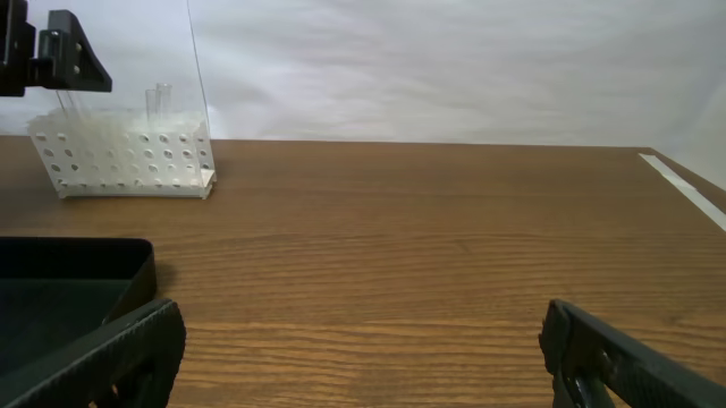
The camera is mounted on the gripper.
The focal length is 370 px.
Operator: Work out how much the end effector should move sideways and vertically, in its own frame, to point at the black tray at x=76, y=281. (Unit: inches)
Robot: left: 10.2 inches, then down: 5.6 inches
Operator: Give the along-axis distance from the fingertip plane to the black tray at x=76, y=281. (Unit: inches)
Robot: about 7.2 inches
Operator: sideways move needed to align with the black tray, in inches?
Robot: left: 10.2 inches
